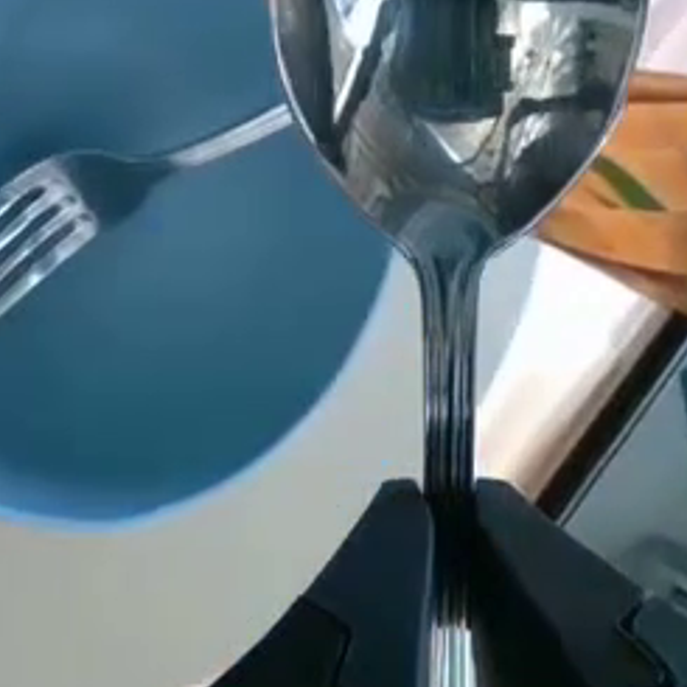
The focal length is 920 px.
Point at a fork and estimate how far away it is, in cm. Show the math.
Position in the image: (79, 189)
Edge pixels: (53, 155), (105, 228)
Apparent size = √((105 − 53)² + (228 − 155)²) = 90 px
Actual size ≈ 2.3 cm
Depth = focal length × actual size ÷ apparent size = 920 × 2.3 ÷ 90 = 23.5 cm
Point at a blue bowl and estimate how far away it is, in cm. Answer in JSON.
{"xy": [161, 365], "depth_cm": 27.3}
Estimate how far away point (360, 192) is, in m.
0.10
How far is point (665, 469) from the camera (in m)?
3.01
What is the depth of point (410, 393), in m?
0.42
